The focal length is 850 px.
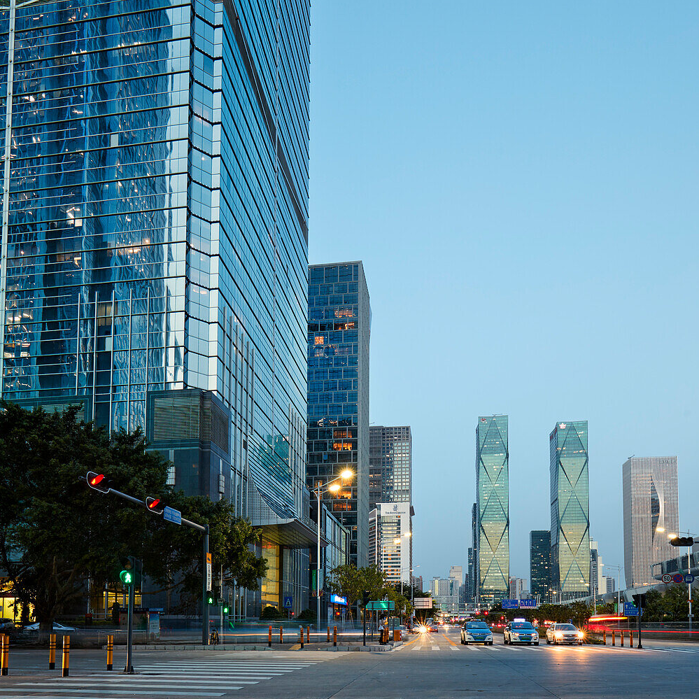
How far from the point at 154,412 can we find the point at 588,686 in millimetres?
63973

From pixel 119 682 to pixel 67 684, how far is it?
1.31 meters

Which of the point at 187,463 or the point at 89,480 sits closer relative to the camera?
the point at 89,480

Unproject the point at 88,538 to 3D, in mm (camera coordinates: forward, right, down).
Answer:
(47199, -14547, 10540)

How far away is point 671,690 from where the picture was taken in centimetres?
1894

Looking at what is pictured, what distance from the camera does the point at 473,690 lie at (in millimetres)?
19404

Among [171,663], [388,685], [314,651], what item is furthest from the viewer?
[314,651]

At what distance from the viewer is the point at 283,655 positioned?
36913mm

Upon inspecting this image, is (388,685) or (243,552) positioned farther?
(243,552)

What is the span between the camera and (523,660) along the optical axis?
34309 mm

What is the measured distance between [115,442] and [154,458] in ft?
9.14

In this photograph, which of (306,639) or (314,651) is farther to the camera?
(306,639)

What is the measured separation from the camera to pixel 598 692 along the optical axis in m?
18.9

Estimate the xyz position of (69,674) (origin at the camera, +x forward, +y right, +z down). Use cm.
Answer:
(2502, -827, 962)

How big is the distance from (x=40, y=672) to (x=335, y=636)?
1917 centimetres

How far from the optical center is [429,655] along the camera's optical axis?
38.8m

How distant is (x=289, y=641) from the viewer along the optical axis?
52.8 metres

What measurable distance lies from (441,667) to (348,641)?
96.3 ft

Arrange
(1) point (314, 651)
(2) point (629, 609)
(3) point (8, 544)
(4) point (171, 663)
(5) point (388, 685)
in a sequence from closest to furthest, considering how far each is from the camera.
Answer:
1. (5) point (388, 685)
2. (4) point (171, 663)
3. (1) point (314, 651)
4. (3) point (8, 544)
5. (2) point (629, 609)

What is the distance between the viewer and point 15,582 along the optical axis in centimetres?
5144

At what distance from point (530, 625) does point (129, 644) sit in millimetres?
42367

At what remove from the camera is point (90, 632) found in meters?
55.5

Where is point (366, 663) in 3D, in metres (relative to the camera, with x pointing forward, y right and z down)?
(31.03, 0.61, 11.51)
